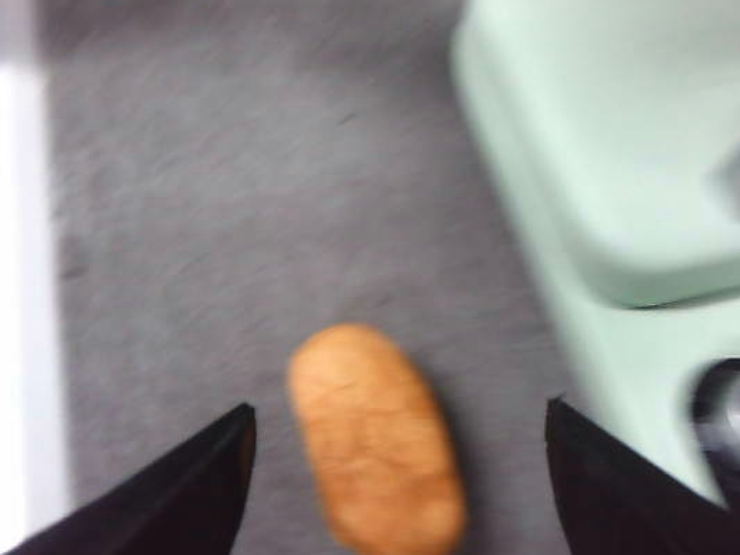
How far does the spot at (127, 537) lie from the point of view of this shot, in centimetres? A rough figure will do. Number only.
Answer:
8
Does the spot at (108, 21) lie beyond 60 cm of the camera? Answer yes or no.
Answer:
No.
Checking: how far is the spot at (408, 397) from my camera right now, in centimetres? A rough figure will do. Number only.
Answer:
23
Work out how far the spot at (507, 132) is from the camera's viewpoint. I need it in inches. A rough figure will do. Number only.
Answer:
10
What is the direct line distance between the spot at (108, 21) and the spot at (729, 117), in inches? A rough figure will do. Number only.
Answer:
13
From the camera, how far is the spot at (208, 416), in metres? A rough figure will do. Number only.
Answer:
0.27
